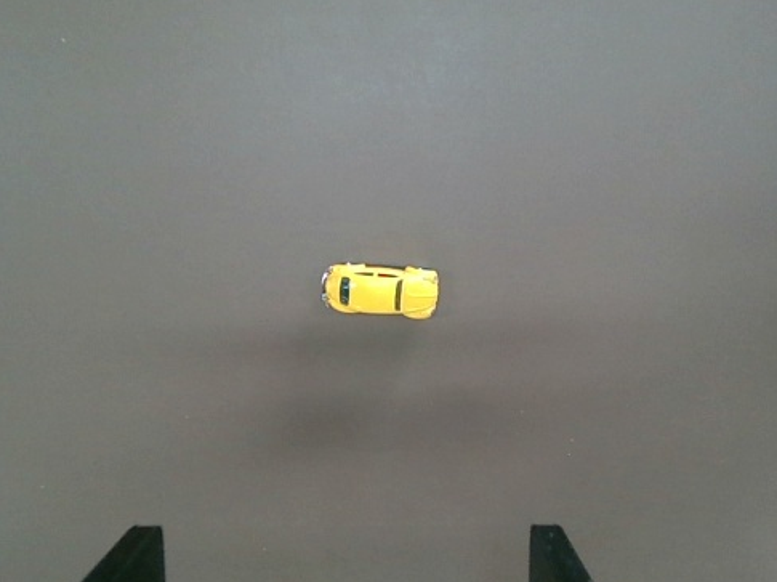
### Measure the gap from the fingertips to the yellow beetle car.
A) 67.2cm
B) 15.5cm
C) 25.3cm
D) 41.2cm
D

